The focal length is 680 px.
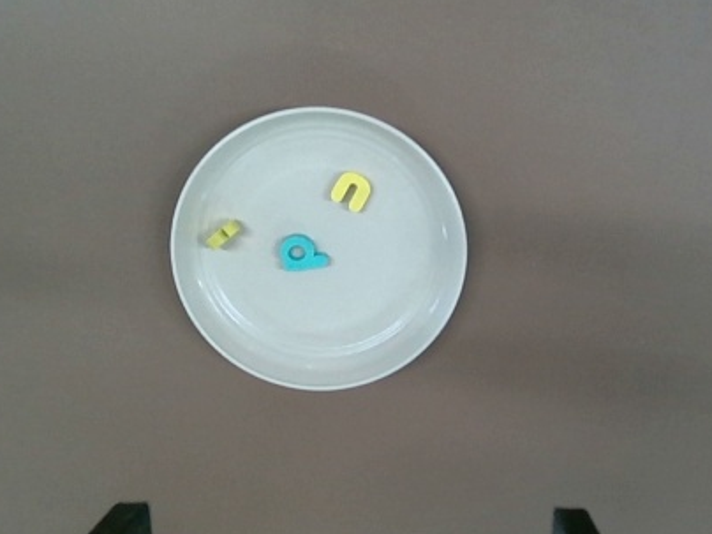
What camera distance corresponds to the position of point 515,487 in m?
0.54

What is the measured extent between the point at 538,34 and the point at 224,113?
21.4cm

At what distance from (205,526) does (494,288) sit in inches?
11.92

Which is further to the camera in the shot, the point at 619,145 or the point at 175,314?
the point at 175,314

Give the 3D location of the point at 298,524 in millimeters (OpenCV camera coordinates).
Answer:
(-46, 210, 557)

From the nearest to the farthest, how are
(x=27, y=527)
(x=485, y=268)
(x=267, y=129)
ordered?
(x=267, y=129) < (x=485, y=268) < (x=27, y=527)

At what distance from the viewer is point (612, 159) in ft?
1.53

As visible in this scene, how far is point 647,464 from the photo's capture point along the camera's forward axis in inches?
21.13

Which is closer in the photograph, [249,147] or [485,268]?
[249,147]

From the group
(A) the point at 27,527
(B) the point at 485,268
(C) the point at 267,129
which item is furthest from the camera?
(A) the point at 27,527

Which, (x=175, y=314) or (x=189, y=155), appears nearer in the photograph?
(x=189, y=155)

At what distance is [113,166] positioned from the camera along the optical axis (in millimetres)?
473

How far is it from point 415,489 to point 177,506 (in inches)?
7.52

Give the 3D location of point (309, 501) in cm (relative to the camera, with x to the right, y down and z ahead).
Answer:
(-3.7, 18.9, 55.0)

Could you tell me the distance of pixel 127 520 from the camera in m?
0.14

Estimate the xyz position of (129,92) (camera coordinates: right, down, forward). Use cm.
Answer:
(-14.8, -11.4, 45.8)

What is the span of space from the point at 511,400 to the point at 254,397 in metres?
0.20

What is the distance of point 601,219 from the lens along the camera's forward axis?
478mm

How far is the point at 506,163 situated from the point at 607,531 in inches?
12.81

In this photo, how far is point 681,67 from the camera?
0.45 meters

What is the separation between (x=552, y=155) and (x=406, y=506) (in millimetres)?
301

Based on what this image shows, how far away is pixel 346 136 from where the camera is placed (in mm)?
453

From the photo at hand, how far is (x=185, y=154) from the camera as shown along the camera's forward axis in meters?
0.47
